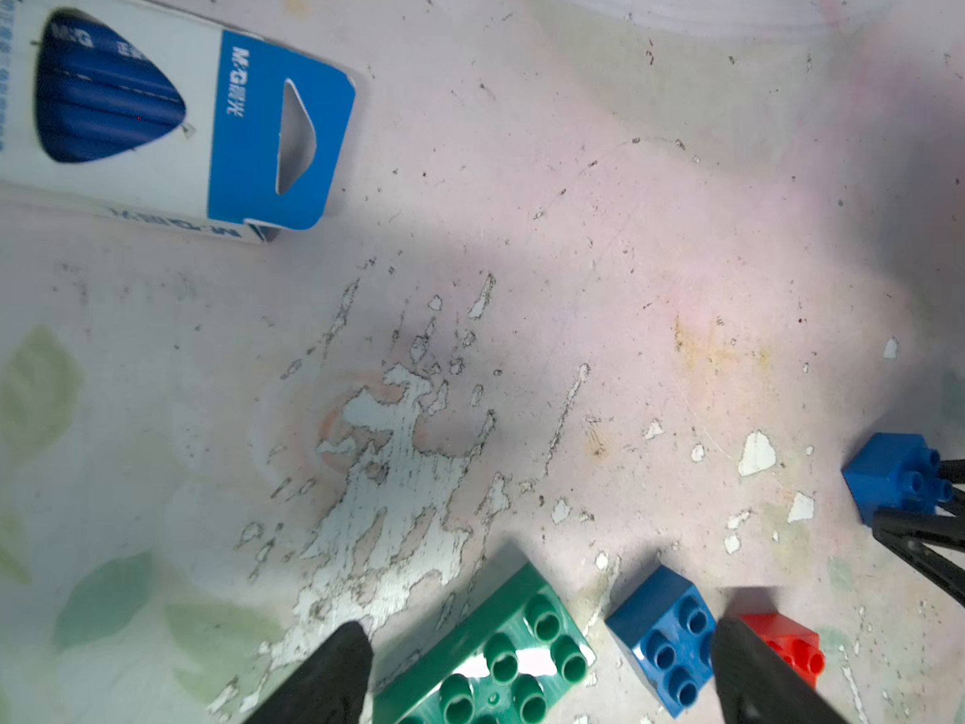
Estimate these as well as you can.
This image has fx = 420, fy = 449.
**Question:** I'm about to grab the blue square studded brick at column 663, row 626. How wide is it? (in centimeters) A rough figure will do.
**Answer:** 3

